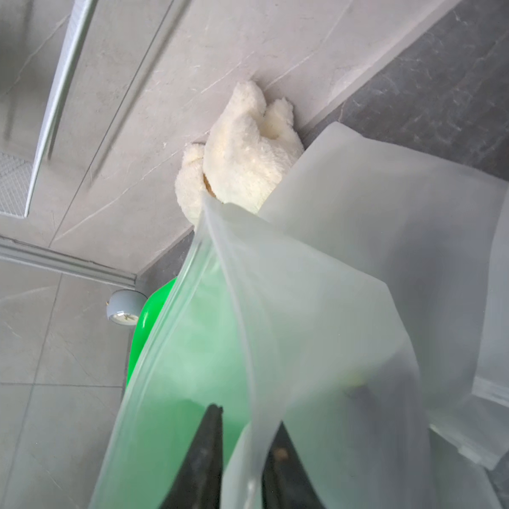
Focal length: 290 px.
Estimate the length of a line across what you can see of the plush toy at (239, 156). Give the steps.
True span: about 22.3 cm
Opposite edges: (190, 221), (283, 98)
Span in the image = sqrt((283 - 190)^2 + (221 - 98)^2) = 154 px
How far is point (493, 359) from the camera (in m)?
0.181
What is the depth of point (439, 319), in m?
0.208
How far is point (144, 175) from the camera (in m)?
0.520
